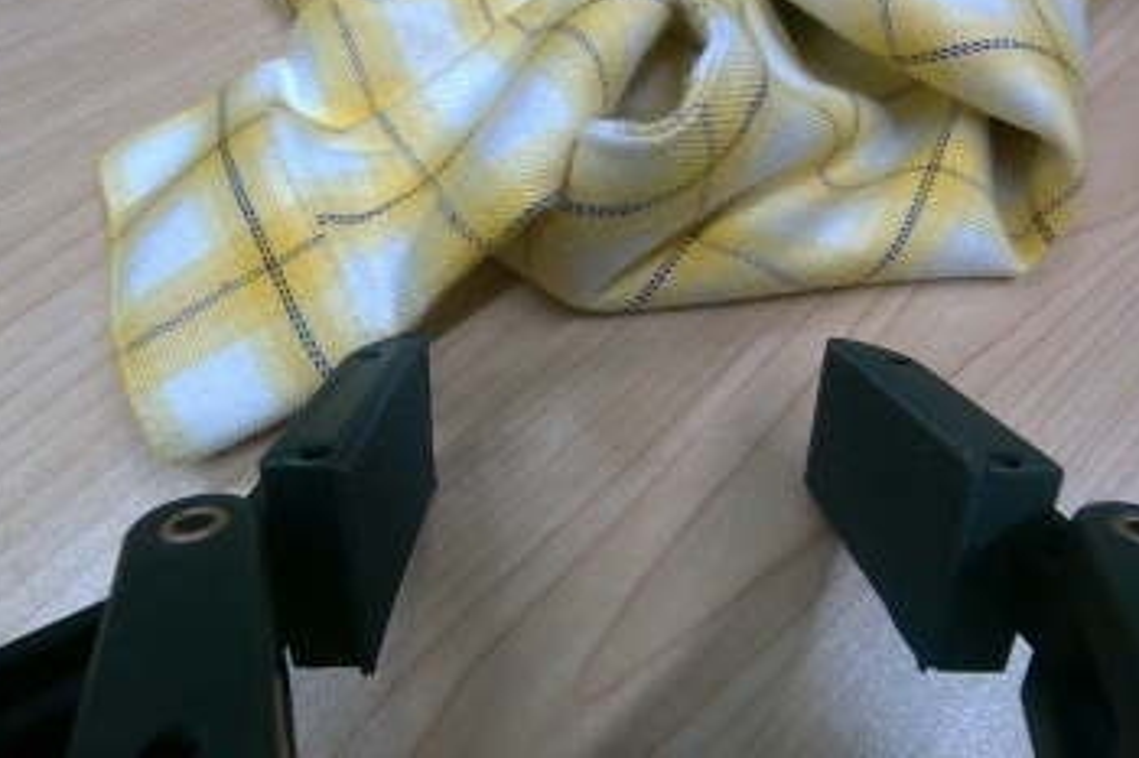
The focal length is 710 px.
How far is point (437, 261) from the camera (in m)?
0.107
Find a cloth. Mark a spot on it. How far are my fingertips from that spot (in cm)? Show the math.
Where the fingertips would meet: pixel (620, 415), depth ~ 11.4 cm
Cloth: pixel (603, 144), depth ~ 9.5 cm
Ahead = object depth - fingertip depth = 9.5 - 11.4 = -1.9 cm
Right of the fingertips ~ -0.4 cm
Down from the fingertips ~ -3.8 cm
Total distance = sqrt(ahead**2 + right**2 + down**2) = sqrt((-1.9)**2 + (-0.4)**2 + (-3.8)**2) = 4.3 cm
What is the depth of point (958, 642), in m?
0.070
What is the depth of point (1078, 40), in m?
0.127
